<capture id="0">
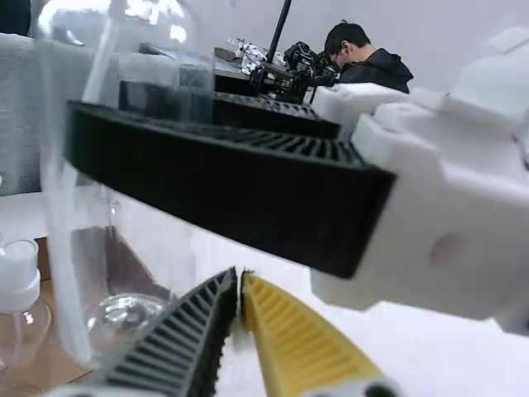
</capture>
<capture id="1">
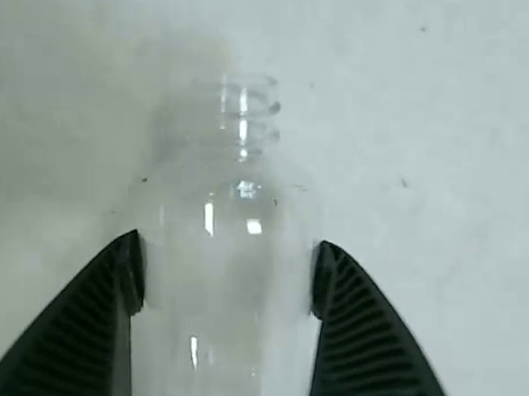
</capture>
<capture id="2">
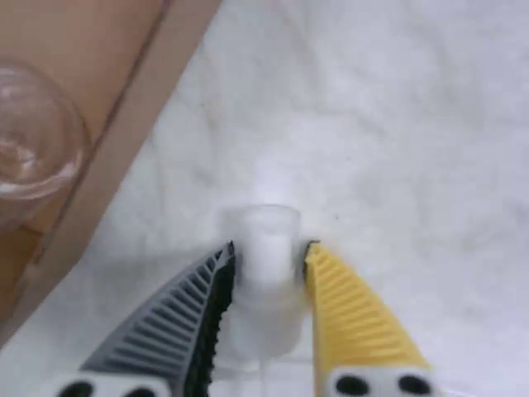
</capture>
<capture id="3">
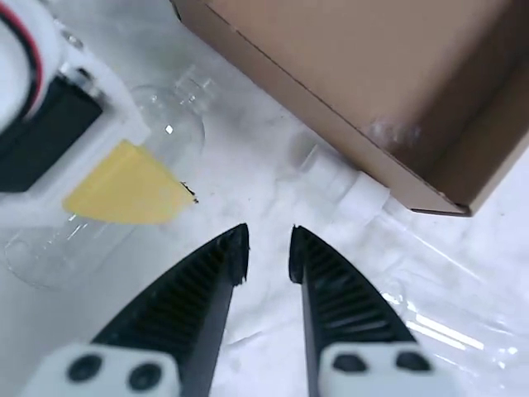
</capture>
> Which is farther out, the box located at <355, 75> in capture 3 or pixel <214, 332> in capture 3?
The box located at <355, 75> in capture 3.
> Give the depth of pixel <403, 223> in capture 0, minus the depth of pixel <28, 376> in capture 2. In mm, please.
-86 mm.
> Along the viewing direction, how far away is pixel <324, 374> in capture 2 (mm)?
83 mm.
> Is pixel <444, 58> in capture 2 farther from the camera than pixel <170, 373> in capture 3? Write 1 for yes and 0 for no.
1
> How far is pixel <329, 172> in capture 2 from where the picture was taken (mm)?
126 mm.
